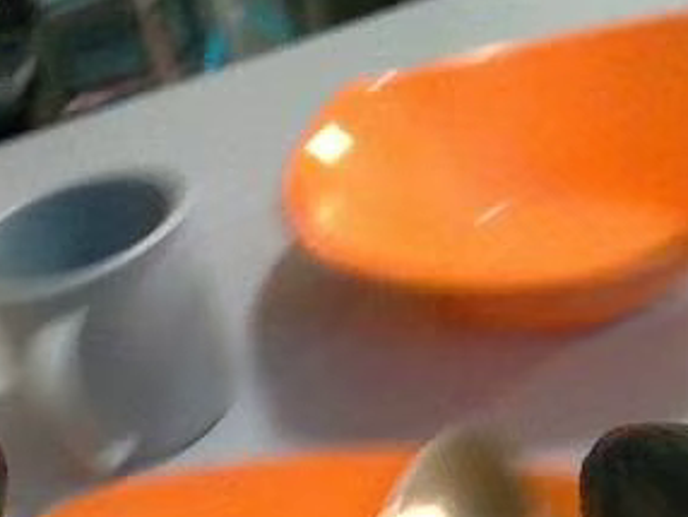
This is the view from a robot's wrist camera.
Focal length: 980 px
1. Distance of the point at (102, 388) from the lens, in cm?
31.1cm
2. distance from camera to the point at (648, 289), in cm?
32.8cm
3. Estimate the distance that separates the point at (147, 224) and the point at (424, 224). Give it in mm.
119mm
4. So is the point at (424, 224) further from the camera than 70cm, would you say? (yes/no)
no
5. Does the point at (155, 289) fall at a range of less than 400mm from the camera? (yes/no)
yes
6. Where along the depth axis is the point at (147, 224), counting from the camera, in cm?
35.7cm
